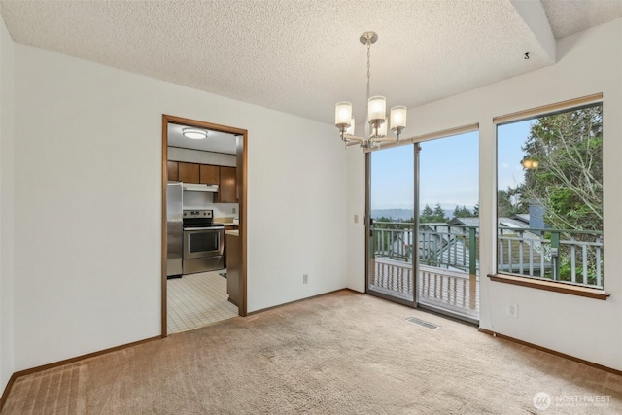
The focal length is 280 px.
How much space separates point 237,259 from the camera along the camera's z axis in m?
3.46

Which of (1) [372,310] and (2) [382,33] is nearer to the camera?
(2) [382,33]

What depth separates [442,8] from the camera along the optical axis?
1757 millimetres

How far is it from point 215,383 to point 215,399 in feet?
0.61

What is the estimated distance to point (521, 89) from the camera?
262 centimetres

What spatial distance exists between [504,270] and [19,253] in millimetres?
4257

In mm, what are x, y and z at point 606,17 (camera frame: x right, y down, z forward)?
(2256, -1445, 2129)

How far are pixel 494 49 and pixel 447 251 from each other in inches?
113

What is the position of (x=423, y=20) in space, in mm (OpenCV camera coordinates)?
(752, -1251, 1872)

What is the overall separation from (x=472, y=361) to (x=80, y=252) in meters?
3.37

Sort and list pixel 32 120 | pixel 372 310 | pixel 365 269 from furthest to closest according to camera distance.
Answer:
1. pixel 365 269
2. pixel 372 310
3. pixel 32 120

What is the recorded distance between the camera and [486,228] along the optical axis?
2850 millimetres

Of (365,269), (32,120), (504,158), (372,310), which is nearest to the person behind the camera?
(32,120)

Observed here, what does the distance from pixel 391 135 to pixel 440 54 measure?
146cm

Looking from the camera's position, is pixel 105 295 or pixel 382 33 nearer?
pixel 382 33

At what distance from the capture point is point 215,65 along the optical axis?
2457 mm

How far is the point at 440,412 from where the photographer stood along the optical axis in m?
1.72

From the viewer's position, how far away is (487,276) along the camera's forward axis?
283 cm

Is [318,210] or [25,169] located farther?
[318,210]

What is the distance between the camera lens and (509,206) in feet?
9.34

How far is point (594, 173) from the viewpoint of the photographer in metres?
2.33

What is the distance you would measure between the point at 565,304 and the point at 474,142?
1.74 m

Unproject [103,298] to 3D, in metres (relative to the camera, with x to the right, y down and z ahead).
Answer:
(-1.80, 0.79, 2.42)
